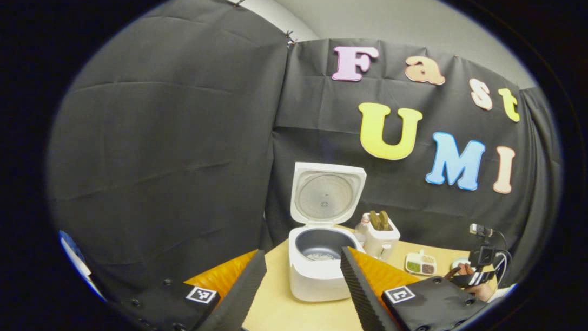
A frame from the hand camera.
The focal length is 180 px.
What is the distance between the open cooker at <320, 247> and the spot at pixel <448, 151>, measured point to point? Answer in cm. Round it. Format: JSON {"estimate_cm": 90}
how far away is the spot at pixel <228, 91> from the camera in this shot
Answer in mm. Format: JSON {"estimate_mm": 812}
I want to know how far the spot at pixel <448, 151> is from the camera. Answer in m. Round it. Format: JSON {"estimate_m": 0.68}
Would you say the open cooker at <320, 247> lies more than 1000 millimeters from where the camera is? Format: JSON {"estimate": false}
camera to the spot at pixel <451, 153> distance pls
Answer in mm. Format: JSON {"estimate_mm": 665}
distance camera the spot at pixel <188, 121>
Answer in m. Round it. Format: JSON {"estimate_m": 0.66}
